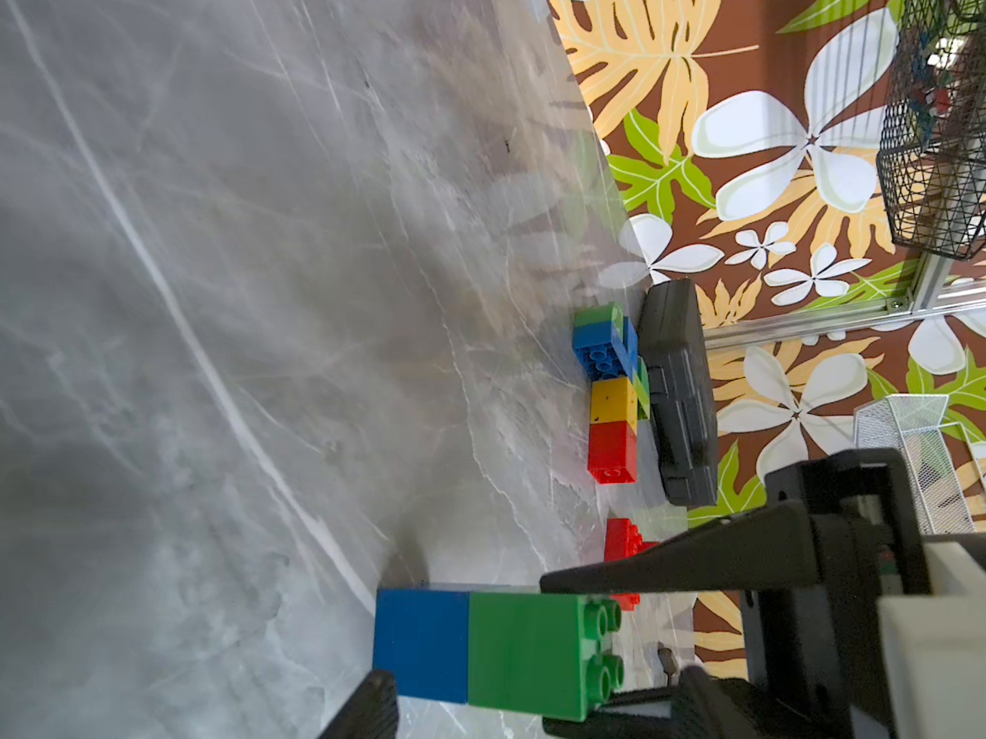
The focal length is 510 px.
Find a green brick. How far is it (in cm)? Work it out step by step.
Position in the image: (545, 666)
Opposite edges: (469, 655), (618, 657)
Apparent size = √((618 - 469)² + (657 - 655)²) = 149 px
True size ≈ 4.7 cm
Distance = focal length × true size / apparent size = 510 × 4.7 / 149 = 16.1 cm
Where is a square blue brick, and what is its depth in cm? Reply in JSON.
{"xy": [420, 625], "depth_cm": 16.9}
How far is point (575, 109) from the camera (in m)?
0.478
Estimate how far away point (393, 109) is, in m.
0.218
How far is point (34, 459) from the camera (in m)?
0.100
